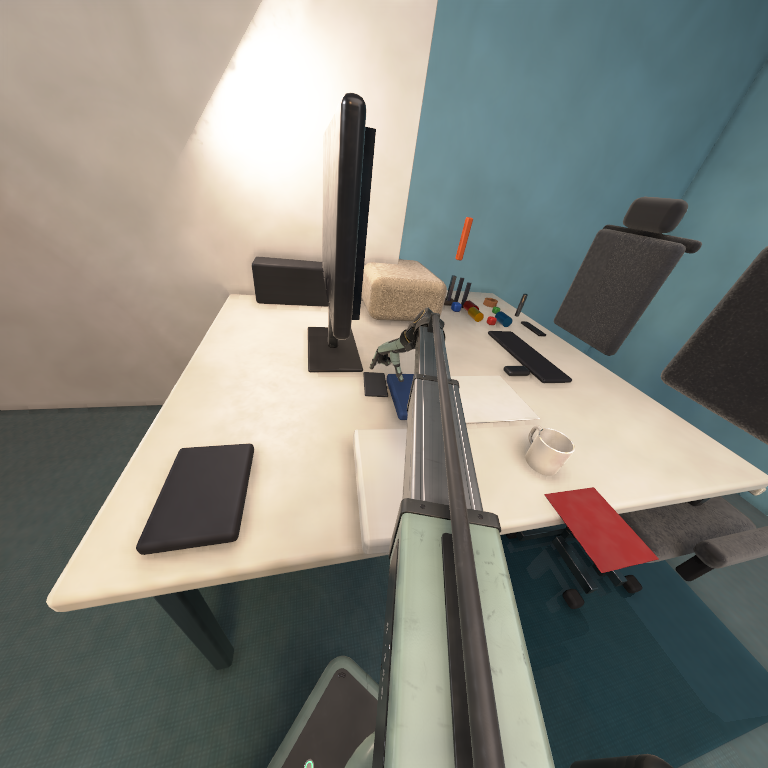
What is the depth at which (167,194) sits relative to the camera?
4.018 ft

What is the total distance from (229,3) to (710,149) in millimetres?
2894

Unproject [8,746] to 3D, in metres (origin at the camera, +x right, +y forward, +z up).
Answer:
(-0.984, 0.748, -0.949)

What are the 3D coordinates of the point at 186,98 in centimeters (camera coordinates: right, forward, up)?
(-74.5, 107.7, 107.6)

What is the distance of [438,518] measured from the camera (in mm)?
266

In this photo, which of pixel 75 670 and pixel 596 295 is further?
pixel 596 295

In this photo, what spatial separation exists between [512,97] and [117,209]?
201.7cm

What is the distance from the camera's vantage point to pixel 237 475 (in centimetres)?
61.8

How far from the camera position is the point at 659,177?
1.96 metres

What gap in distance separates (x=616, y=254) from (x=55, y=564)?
2750 mm

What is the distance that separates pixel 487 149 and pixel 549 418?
161.4 cm

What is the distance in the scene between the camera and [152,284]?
55.44 inches

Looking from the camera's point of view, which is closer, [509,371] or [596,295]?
[509,371]

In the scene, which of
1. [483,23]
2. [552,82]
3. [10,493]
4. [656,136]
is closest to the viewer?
[10,493]

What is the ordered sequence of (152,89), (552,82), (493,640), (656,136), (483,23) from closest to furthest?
(493,640) → (152,89) → (483,23) → (552,82) → (656,136)

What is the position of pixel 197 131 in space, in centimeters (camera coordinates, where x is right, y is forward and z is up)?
(-74.0, 113.4, 100.2)

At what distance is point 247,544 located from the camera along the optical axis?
0.54m

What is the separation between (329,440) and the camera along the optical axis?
77.3 centimetres

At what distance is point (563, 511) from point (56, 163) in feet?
6.87

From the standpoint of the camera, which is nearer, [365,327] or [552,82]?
[365,327]

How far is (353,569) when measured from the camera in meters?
1.19

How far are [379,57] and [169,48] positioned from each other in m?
0.75

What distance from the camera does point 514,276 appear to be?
2.16m
